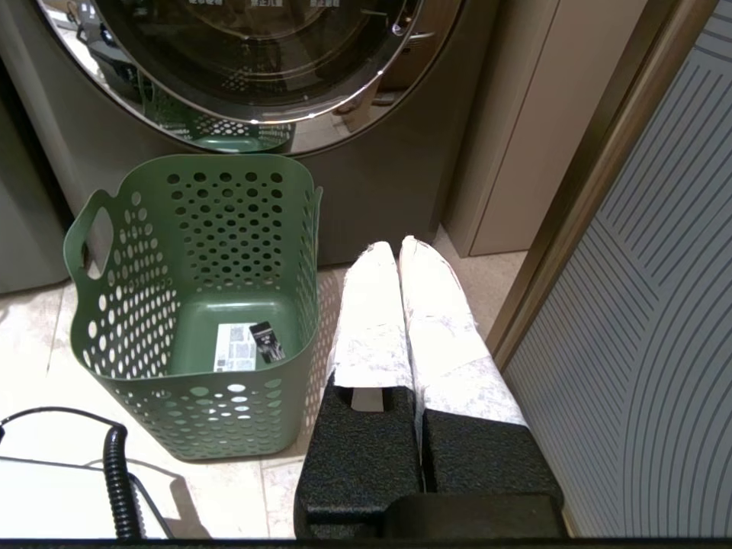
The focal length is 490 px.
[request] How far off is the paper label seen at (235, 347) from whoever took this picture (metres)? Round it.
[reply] Roughly 0.87 m.
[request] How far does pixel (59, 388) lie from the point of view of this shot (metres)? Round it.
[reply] Approximately 0.79 m.
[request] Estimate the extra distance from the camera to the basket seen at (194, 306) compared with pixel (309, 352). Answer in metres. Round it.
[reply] My estimate is 0.34 m.
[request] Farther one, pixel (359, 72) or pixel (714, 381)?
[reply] Probably pixel (359, 72).
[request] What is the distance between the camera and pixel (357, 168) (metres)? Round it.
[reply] Around 0.84 m.
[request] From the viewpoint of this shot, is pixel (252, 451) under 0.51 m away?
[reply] no
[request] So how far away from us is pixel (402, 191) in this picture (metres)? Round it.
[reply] The depth is 0.91 m.
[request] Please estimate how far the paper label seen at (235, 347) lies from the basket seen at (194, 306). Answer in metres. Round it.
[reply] Roughly 0.12 m in a straight line.
